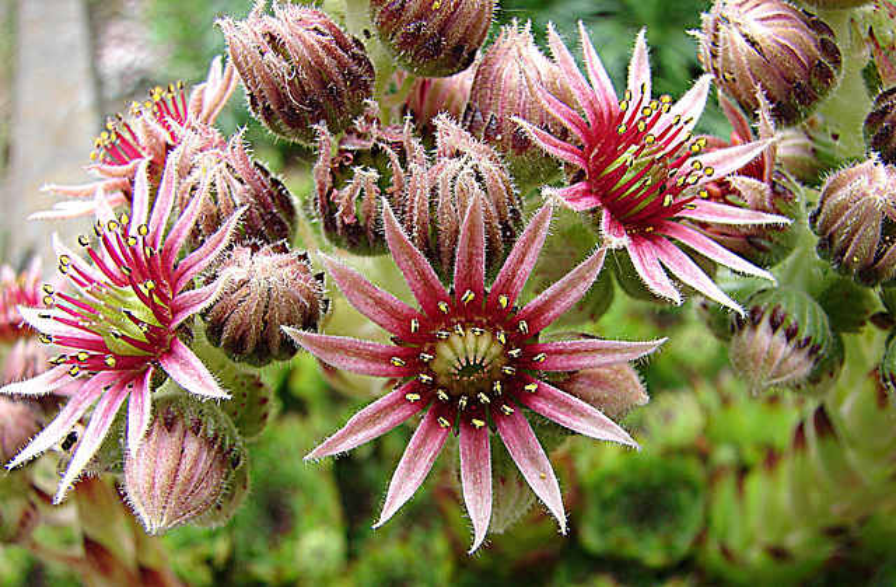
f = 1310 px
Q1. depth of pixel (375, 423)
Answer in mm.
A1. The depth of pixel (375, 423) is 87 millimeters.

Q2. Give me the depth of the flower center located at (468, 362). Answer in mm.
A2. The depth of the flower center located at (468, 362) is 92 millimeters.

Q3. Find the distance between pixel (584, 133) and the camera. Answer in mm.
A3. Looking through the camera, pixel (584, 133) is about 94 millimeters away.

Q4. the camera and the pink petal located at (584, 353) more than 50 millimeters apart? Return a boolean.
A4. true

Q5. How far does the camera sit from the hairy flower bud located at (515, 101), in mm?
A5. The hairy flower bud located at (515, 101) lies at roughly 93 millimeters from the camera.

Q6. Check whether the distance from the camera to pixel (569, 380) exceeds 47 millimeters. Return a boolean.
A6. true

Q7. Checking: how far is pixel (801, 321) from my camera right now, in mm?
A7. The camera sees pixel (801, 321) at a depth of 96 millimeters.

